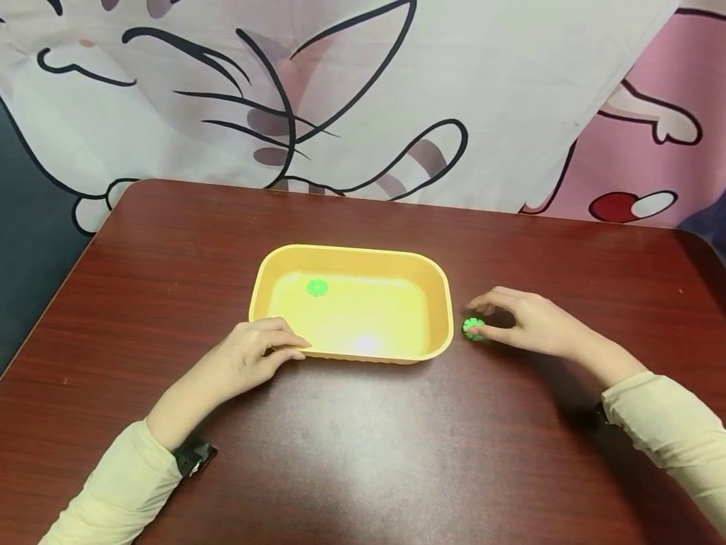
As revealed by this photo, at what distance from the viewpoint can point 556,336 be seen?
1.372ft

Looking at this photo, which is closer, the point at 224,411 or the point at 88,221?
the point at 224,411

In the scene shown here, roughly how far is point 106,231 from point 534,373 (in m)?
0.68

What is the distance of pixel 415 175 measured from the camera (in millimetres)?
585

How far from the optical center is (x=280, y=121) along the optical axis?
1.665ft

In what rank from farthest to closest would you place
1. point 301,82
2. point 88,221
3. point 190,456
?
point 88,221, point 301,82, point 190,456

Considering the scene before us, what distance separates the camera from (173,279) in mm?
493

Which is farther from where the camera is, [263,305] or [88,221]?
[88,221]

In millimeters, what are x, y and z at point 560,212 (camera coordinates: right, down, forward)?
(336, -113, 647)

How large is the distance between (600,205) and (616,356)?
346 millimetres

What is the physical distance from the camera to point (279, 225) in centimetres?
58.2

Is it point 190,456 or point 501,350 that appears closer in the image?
point 190,456

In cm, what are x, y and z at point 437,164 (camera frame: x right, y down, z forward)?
(11.3, -18.5, 56.3)

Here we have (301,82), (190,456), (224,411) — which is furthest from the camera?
(301,82)

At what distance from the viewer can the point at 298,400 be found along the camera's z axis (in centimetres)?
42.3

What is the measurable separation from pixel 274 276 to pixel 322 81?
28.8cm

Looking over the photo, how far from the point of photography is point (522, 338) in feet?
1.43

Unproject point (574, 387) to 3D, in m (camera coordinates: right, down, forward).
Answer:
(0.270, 0.164, 0.489)

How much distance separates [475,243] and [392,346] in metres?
0.26

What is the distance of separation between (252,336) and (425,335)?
23.7cm

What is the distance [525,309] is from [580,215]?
318 mm

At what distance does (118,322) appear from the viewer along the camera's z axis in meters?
0.44

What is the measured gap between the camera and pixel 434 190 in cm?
61.1
